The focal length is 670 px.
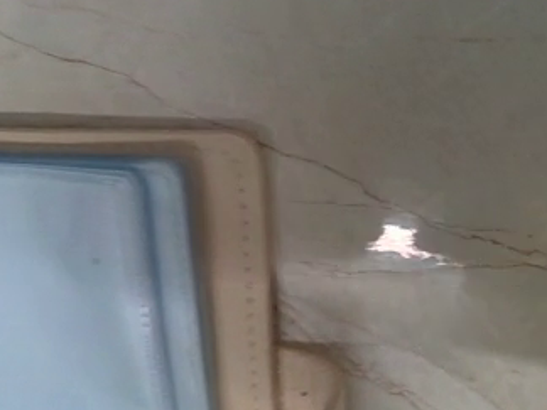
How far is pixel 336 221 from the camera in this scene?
111 millimetres

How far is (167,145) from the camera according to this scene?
0.116m

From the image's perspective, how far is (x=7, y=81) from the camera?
121mm

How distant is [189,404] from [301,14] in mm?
77

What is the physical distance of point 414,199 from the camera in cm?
10.6

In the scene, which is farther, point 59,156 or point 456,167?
point 59,156

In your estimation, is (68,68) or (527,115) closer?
(527,115)

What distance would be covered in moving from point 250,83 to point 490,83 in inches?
1.42

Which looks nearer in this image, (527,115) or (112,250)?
(527,115)

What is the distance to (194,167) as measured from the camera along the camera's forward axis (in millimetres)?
115

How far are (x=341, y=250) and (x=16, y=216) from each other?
62mm

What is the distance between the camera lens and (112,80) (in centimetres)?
11.4

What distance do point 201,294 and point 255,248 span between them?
14 millimetres

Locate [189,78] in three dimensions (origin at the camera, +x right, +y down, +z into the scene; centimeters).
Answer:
(-1.4, -2.1, 11.0)

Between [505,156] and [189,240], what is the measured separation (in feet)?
0.177

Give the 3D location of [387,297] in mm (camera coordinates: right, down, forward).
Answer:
(19, 16, 113)

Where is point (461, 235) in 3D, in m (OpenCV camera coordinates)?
(0.029, 0.005, 0.105)

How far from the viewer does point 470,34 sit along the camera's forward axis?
94 mm

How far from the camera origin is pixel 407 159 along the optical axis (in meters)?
0.104

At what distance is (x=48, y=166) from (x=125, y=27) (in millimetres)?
29

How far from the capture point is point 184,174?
0.383 ft
